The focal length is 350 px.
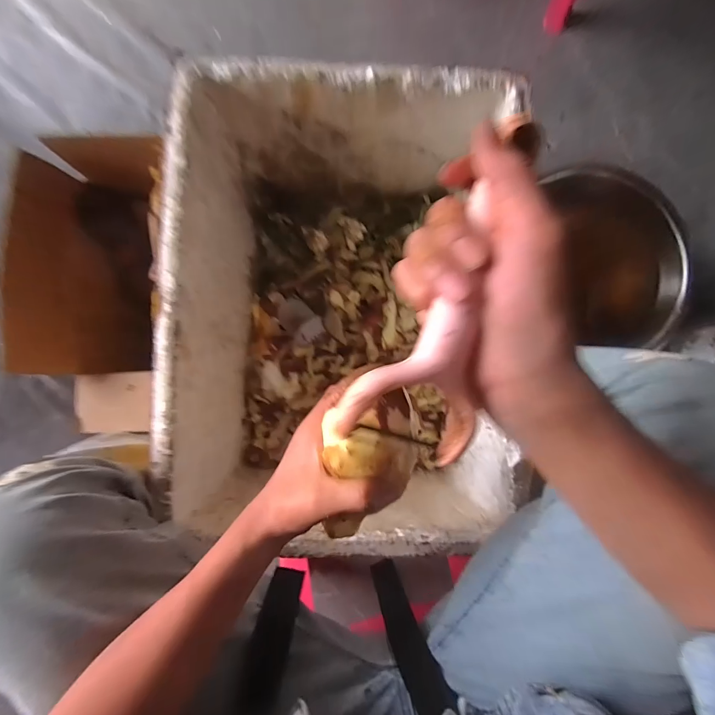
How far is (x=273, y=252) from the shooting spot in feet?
2.28

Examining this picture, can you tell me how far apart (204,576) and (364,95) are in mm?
538

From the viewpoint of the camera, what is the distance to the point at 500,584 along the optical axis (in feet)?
1.01

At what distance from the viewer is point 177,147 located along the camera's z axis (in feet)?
1.34

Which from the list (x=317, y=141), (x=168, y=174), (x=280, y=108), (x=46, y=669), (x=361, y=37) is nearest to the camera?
(x=46, y=669)

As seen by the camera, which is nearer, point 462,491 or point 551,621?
point 551,621

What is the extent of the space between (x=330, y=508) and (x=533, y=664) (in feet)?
0.75

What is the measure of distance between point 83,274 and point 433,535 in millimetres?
646

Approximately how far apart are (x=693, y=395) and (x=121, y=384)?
2.153ft

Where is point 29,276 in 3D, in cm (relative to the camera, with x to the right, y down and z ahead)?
(-44.1, -11.0, 46.8)

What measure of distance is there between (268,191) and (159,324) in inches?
15.75

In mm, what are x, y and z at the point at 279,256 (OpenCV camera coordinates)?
(-155, -201, 693)

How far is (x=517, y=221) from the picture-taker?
0.14 metres

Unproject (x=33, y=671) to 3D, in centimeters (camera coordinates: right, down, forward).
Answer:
(-21.6, 20.9, 23.2)

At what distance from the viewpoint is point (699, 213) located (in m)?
0.80

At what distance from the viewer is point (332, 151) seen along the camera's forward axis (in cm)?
55.5

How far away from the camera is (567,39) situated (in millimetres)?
785

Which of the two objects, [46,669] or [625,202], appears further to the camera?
[625,202]

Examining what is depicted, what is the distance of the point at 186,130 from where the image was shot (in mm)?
414

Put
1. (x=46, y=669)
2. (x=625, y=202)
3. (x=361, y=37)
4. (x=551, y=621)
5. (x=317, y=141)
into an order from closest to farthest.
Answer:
(x=46, y=669), (x=551, y=621), (x=317, y=141), (x=625, y=202), (x=361, y=37)

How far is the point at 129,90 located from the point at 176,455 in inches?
32.15

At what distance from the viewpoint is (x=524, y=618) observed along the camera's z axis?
0.29m

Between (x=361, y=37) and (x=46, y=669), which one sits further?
(x=361, y=37)
